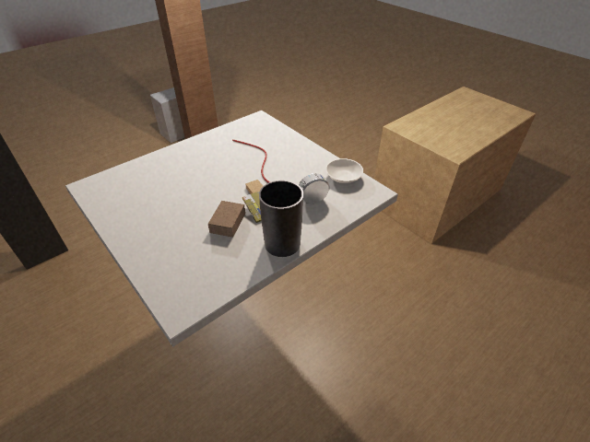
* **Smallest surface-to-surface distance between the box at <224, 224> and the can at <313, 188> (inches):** 5.9
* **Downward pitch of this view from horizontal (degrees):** 43
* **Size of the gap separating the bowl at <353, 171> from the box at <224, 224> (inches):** 10.7
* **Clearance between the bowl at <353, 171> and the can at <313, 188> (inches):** 1.9
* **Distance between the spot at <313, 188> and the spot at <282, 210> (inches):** 9.2
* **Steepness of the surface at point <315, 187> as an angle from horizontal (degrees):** 89
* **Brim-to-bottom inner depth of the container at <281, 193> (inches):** 6.1
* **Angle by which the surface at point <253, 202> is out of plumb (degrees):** 74
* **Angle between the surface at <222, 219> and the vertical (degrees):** 90
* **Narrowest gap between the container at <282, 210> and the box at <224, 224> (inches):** 3.2
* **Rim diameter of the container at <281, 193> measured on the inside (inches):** 3.7
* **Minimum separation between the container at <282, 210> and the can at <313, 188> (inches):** 3.9
